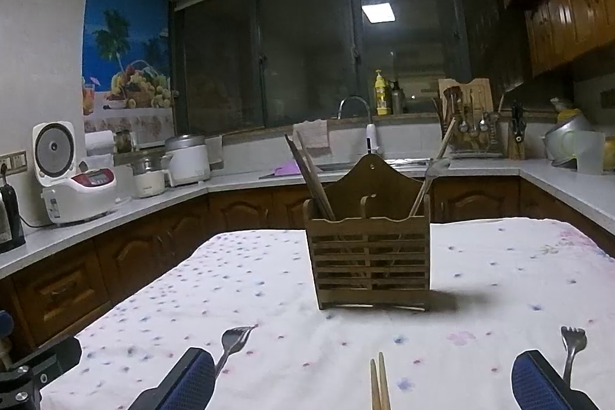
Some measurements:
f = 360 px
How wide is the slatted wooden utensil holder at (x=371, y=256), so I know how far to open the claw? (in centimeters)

Approx. 14.4 cm

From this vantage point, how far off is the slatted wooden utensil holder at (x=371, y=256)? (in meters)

Approx. 0.419 m

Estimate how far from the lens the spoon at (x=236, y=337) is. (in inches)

Approx. 14.8 in

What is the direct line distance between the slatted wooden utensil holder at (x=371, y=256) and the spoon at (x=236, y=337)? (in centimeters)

Approx. 18.2 cm

